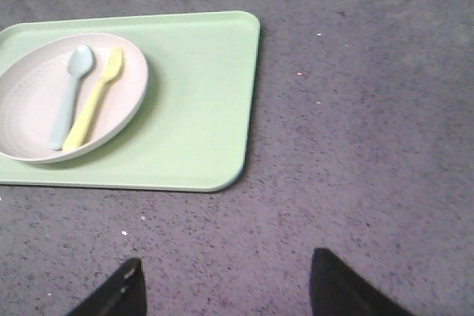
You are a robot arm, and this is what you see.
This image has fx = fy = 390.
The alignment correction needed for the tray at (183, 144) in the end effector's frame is 46mm left and 42mm down.
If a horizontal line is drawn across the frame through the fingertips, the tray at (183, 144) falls above it.
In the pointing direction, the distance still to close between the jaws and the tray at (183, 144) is 295mm.
